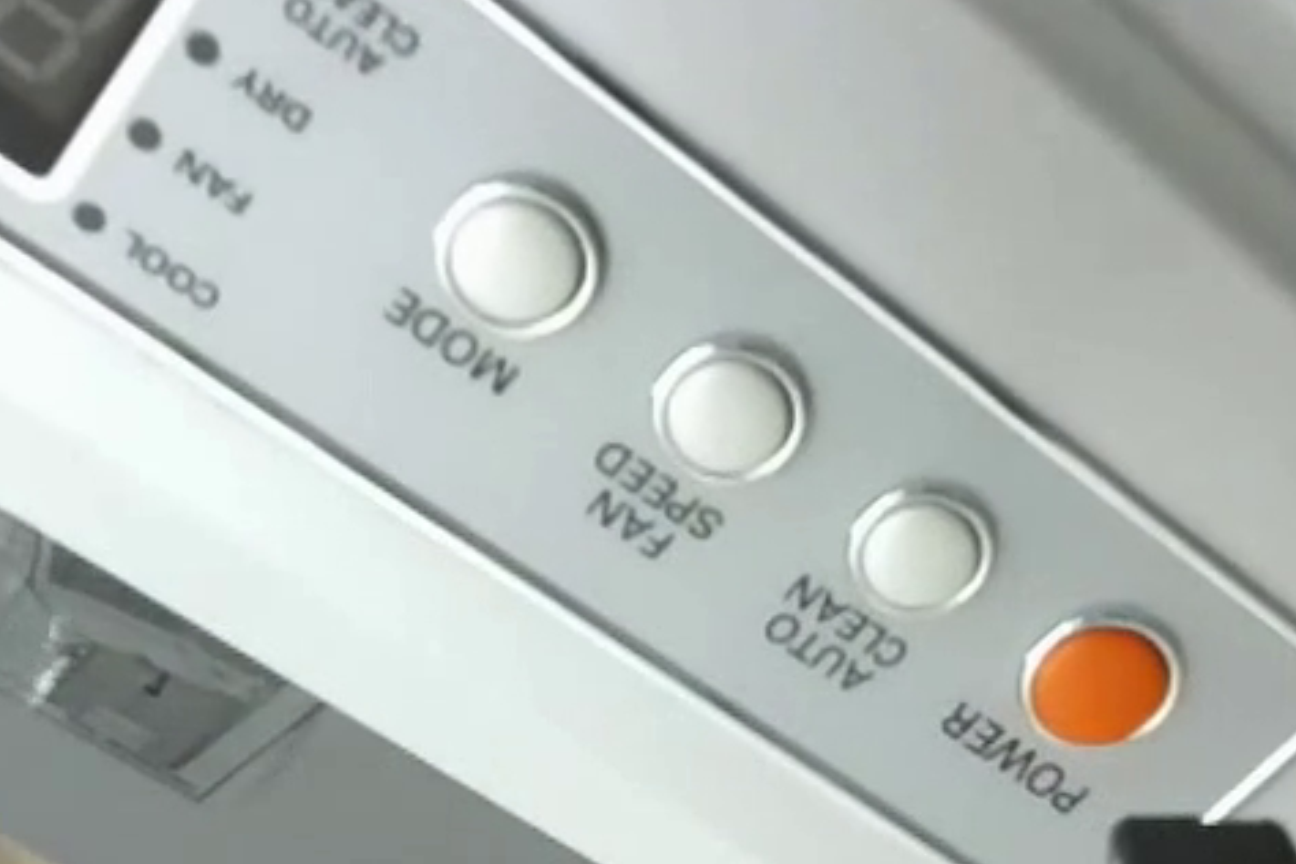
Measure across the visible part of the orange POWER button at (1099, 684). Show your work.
Real size ≈ 1.7 cm
Opposite edges: (1023, 684), (1177, 684)
Apparent size = 1177 - 1023 = 154 px
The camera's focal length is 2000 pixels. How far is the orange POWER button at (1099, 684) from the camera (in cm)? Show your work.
Depth = focal length × real size / apparent size = 2000 × 1.7 / 154 = 22.1 cm
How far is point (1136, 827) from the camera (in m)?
0.166
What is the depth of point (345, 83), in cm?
18.6
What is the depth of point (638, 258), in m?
0.197
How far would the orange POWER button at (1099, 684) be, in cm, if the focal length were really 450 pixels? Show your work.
Depth = focal length × real size / apparent size = 450 × 1.7 / 154 = 5.0 cm
